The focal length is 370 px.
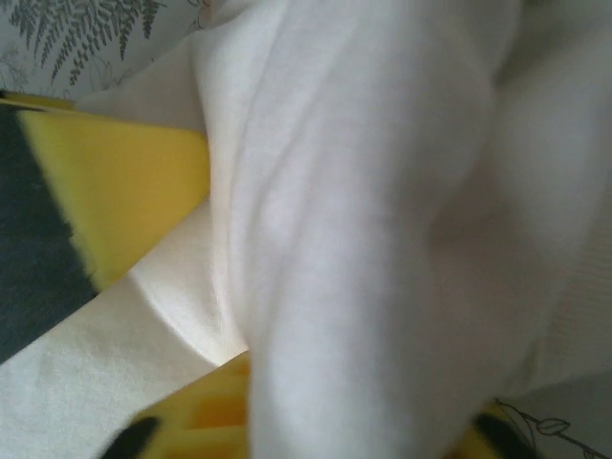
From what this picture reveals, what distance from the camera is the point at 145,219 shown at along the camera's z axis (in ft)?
0.279

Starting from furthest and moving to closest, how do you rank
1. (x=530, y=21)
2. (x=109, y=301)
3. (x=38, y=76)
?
(x=38, y=76) → (x=109, y=301) → (x=530, y=21)

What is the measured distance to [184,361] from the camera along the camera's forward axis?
0.374ft

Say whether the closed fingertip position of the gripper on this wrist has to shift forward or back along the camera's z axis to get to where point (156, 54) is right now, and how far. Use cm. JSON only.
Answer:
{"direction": "forward", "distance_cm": 6.8}

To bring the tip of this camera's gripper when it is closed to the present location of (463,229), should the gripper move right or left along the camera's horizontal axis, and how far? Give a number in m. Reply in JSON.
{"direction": "right", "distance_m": 0.032}

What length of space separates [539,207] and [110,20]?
0.204 metres

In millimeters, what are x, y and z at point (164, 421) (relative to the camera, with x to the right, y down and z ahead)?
(-24, 32, 62)

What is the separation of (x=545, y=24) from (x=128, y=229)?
0.345 feet

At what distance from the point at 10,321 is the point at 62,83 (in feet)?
0.607

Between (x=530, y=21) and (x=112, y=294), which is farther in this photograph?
(x=112, y=294)

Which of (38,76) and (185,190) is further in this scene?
(38,76)

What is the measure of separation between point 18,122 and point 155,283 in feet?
0.213

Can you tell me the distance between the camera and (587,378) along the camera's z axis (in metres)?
0.079

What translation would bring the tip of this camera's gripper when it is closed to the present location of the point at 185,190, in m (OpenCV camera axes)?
(-0.033, -0.046, 0.003)

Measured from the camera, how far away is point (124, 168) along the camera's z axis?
7.7 centimetres

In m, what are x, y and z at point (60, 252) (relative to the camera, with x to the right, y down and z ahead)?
(-0.047, 0.004, 0.070)

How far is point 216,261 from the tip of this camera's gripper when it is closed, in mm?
42

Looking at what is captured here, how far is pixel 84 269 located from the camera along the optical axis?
73mm

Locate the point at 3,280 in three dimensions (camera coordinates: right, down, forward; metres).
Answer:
(-0.055, 0.009, 0.066)

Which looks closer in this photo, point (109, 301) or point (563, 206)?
point (563, 206)

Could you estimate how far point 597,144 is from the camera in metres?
0.077

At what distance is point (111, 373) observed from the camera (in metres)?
0.117

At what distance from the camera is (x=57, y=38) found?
0.208 m

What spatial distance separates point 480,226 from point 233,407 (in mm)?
63

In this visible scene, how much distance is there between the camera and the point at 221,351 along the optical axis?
11.0 centimetres

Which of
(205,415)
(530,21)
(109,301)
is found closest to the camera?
(205,415)

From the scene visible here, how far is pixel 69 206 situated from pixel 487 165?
0.283ft
